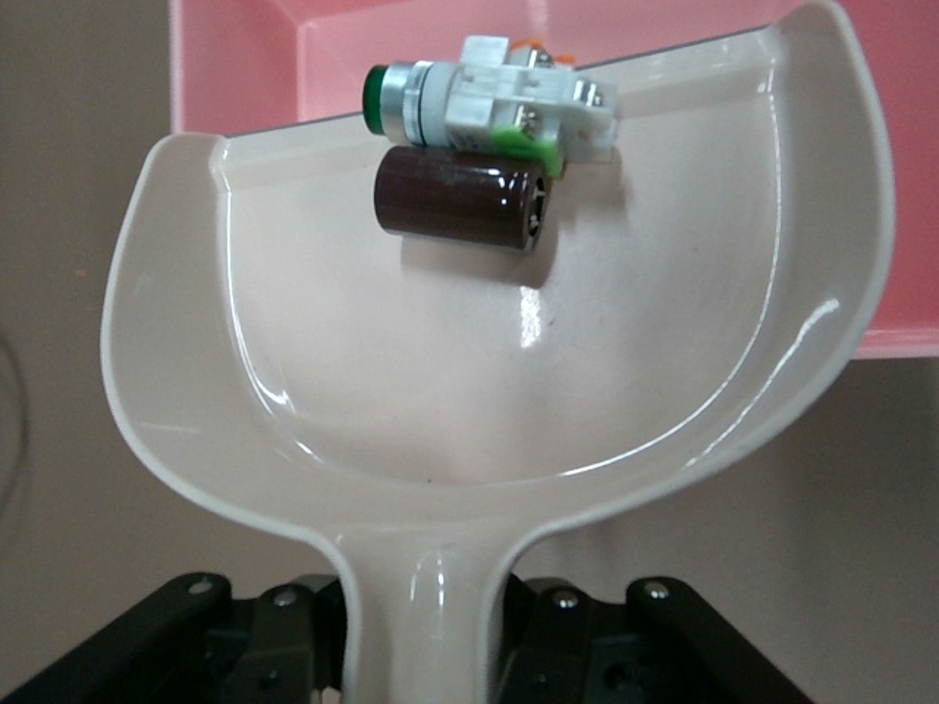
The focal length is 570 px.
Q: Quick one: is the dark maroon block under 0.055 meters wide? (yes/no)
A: yes
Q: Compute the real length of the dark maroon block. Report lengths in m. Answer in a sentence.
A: At full length, the dark maroon block measures close to 0.049 meters.
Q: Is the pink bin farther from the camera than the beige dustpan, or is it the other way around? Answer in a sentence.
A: In this photo, of the pink bin and the beige dustpan, the more distant one is the pink bin.
